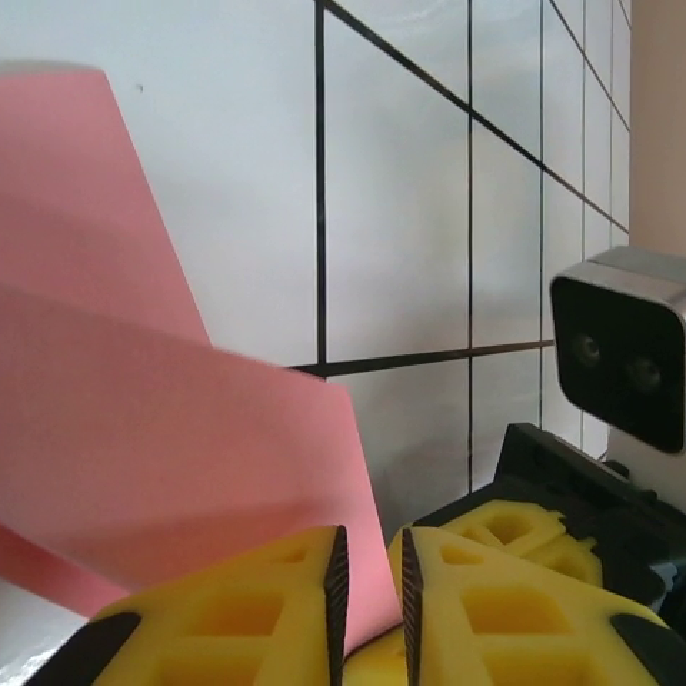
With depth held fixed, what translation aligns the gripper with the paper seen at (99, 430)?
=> 48 millimetres left and 16 millimetres up.
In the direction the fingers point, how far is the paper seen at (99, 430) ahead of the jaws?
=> Roughly 11 millimetres ahead of the tips.
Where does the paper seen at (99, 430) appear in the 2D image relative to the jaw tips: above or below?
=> In the 2D image, the paper seen at (99, 430) is above the jaw tips.
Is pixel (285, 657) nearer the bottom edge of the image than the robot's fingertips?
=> Yes.
